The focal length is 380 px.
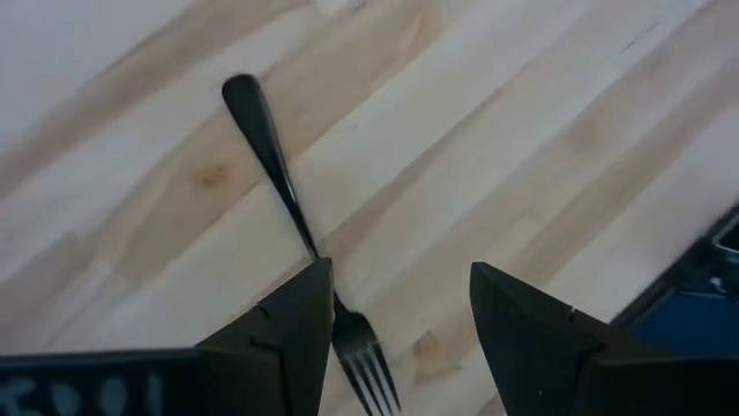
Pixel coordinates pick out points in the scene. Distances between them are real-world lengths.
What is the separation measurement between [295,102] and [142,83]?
0.236 ft

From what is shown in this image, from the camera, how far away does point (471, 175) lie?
0.737 feet

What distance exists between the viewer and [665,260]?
27.2cm

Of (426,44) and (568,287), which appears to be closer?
(426,44)

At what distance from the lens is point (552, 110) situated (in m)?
0.229

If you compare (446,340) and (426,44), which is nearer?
(426,44)

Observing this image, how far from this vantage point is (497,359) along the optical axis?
0.088 metres

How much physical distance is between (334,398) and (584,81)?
0.251m

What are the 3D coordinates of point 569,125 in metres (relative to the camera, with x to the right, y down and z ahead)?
(0.124, -0.054, 0.234)

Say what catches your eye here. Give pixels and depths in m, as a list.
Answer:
- dark metal fork [271,162]: 0.196 m

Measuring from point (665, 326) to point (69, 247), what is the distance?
391 mm

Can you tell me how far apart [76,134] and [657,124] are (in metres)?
0.340

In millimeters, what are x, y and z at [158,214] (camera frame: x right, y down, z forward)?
(-109, 2, 190)

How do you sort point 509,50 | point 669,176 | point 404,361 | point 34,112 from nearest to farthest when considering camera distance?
point 34,112 → point 509,50 → point 404,361 → point 669,176

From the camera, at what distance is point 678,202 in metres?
0.265

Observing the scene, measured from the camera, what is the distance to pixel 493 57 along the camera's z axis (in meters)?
0.214

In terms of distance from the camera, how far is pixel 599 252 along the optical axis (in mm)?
257

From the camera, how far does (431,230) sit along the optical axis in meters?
0.225
